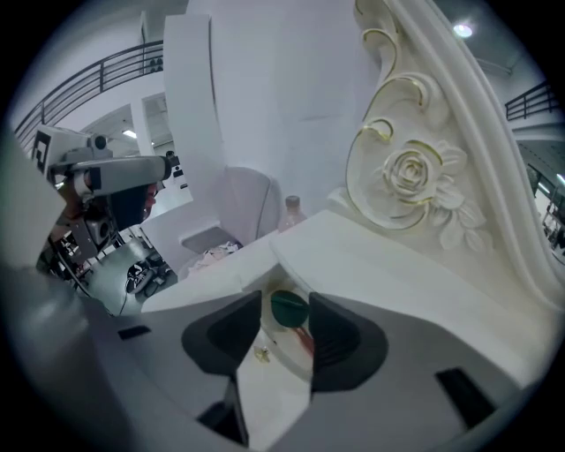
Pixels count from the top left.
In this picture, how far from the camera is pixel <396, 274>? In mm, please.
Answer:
116 mm.
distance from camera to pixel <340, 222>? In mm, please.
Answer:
Roughly 203 mm.
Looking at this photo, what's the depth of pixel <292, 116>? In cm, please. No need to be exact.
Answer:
It's 23 cm away.
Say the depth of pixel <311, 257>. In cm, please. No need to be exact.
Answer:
It's 15 cm away.
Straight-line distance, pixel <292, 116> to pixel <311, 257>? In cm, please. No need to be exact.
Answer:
~29 cm
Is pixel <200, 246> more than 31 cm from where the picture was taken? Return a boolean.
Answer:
true
